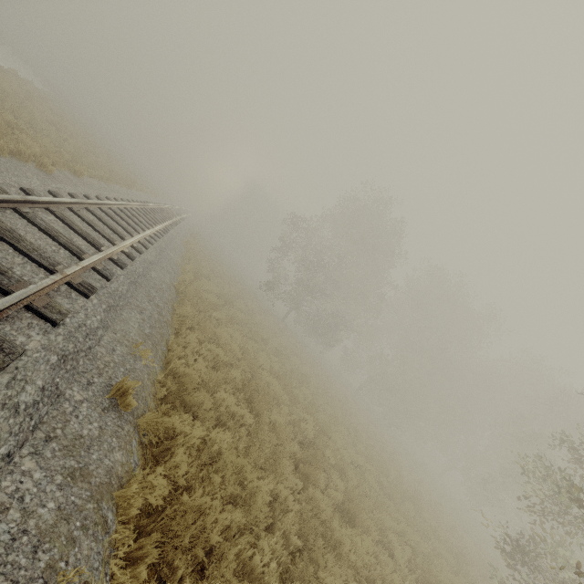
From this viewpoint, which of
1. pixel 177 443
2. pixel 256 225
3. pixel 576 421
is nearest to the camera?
pixel 177 443

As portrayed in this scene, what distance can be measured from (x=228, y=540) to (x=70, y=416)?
261 centimetres

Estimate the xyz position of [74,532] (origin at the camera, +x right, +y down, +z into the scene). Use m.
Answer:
(-1.76, 1.95, 2.37)

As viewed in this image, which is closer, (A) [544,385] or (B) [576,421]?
(B) [576,421]

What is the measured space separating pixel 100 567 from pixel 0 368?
1.96 metres

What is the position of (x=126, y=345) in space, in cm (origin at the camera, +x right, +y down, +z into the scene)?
(-285, 92, 503)

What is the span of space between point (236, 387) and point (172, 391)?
2651 mm

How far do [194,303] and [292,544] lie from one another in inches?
312

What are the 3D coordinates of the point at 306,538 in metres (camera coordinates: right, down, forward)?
(0.25, 4.43, 5.24)

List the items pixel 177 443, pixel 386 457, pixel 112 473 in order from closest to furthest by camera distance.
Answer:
pixel 112 473
pixel 177 443
pixel 386 457

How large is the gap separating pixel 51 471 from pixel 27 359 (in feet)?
4.00

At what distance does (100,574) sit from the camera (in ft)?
7.95

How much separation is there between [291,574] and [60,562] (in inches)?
143

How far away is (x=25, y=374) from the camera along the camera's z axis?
9.62 feet

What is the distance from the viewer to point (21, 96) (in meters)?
16.1

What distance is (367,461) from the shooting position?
12.3m

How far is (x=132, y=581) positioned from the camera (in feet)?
8.66

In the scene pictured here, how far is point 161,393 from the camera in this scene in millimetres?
5207

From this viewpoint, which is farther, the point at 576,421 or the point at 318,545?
the point at 576,421

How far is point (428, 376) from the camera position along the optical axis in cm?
3231

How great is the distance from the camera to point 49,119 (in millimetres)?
17953

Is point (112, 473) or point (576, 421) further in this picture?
point (576, 421)

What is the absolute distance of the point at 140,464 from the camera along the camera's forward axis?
3.72 meters
